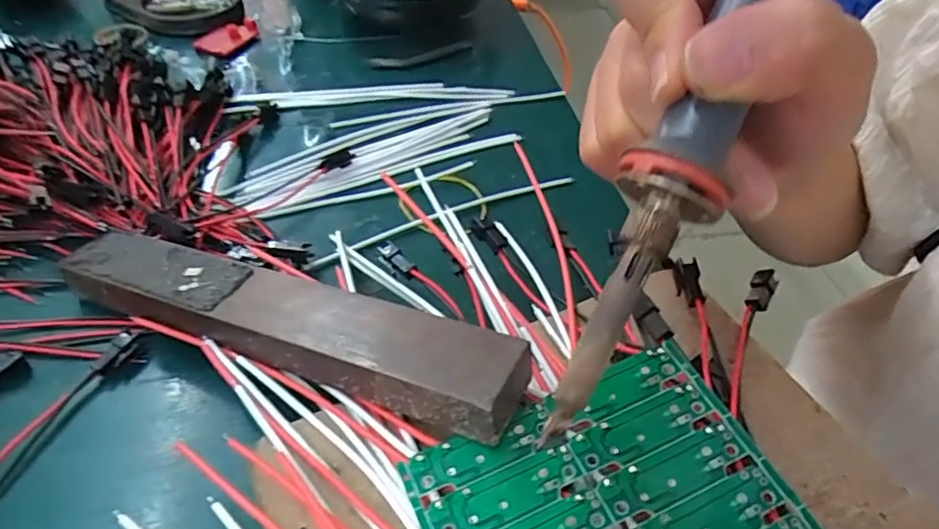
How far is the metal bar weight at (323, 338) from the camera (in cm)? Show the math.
Edges: (59, 266), (523, 396)
Real size ≈ 16.3 cm
Size in pixels = sqrt((523 - 59)^2 + (396 - 266)^2) = 482 px
Focal length ≈ 610 px
Depth = focal length * real size / size in pixels = 610 * 16.3 / 482 = 20.6 cm
